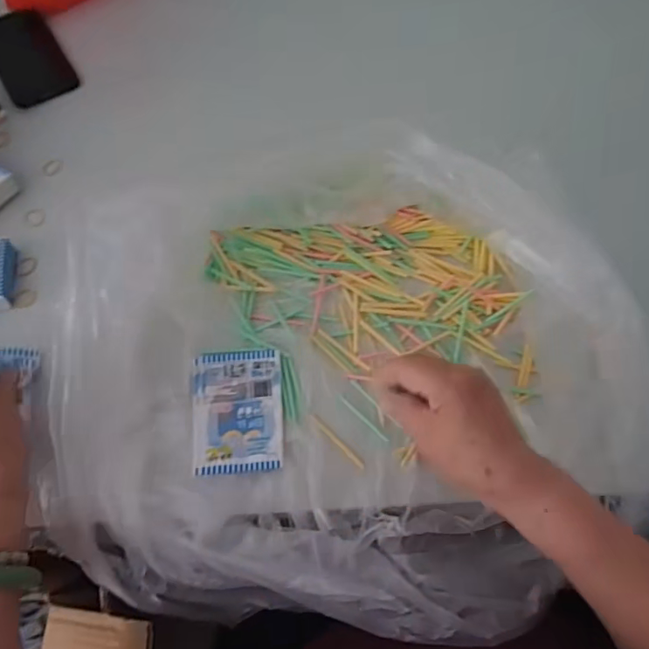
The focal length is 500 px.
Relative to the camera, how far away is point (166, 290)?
0.452m

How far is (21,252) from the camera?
53.4cm

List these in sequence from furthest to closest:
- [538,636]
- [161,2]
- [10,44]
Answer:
[161,2], [10,44], [538,636]

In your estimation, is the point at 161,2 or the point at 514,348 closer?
the point at 514,348

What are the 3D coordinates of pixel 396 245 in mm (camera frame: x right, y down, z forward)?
(71, -77, 496)

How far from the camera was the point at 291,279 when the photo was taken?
1.624 ft

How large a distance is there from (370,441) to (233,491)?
0.120 metres

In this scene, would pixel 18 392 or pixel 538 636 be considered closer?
pixel 538 636

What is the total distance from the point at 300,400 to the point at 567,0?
65.8cm

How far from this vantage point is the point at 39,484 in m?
0.414

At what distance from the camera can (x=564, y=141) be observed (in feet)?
2.470

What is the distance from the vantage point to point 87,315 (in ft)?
1.386

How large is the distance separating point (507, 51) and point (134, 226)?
0.622 meters

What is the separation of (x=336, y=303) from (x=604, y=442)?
26.0 cm

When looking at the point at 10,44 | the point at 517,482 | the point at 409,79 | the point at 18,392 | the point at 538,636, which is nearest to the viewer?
the point at 517,482

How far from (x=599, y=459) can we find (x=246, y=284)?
13.63 inches

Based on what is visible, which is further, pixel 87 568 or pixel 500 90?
pixel 500 90

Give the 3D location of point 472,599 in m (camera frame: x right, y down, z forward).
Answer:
(0.108, 0.200, 0.355)

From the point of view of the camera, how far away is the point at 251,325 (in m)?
0.469

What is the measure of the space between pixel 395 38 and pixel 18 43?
52.4 centimetres

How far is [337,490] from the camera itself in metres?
0.414

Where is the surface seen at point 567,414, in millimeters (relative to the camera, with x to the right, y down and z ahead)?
(204, 76, 413)

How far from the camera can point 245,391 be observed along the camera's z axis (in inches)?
17.47
